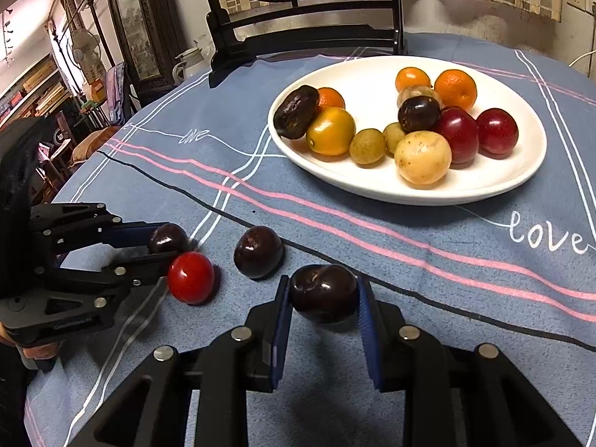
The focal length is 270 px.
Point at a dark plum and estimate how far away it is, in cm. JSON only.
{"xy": [324, 293], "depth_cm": 10.4}
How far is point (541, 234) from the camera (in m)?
0.14
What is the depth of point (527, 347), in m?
0.10
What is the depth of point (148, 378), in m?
0.05
